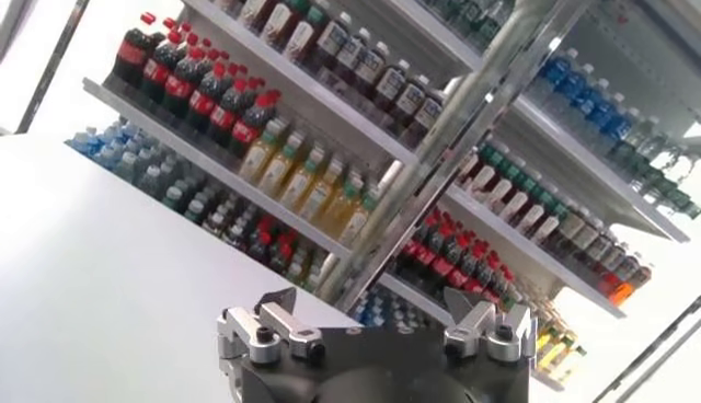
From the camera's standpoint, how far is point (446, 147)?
0.99 meters

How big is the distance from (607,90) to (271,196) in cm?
113.2

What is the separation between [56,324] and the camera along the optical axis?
0.30 meters

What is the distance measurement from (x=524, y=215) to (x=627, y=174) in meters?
0.40

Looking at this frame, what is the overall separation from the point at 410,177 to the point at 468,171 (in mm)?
217

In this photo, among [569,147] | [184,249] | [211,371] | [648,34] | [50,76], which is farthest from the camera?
[648,34]

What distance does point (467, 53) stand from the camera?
1062 mm

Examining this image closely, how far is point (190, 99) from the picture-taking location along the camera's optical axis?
40.10 inches

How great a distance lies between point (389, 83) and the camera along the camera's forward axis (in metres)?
1.07

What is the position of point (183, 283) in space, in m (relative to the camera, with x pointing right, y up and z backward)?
(-0.202, -0.091, -0.435)

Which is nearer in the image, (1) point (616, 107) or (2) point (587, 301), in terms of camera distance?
(1) point (616, 107)

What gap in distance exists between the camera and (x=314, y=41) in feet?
3.41

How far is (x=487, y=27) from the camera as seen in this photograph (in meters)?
1.08

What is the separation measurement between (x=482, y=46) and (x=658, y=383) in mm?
2494

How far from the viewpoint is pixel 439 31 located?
40.80 inches

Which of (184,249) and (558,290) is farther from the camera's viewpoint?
(558,290)

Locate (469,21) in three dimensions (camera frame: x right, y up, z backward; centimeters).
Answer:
(35.4, 55.3, -106.9)

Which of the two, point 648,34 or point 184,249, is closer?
point 184,249

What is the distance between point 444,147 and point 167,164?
862 mm

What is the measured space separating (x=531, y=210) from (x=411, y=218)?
1.534ft

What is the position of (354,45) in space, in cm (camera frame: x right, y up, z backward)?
(1.1, 46.4, -103.5)

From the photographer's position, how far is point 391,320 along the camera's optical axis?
127.0 centimetres

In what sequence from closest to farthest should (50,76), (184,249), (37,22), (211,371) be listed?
1. (211,371)
2. (184,249)
3. (50,76)
4. (37,22)
